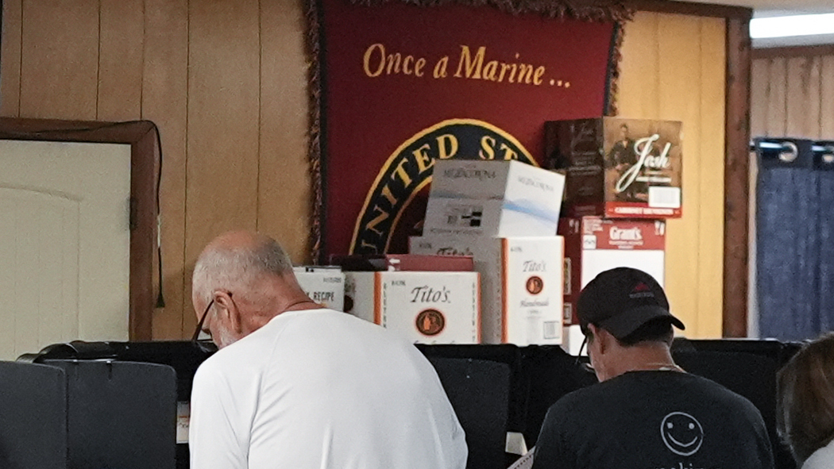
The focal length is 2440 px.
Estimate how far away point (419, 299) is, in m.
6.738
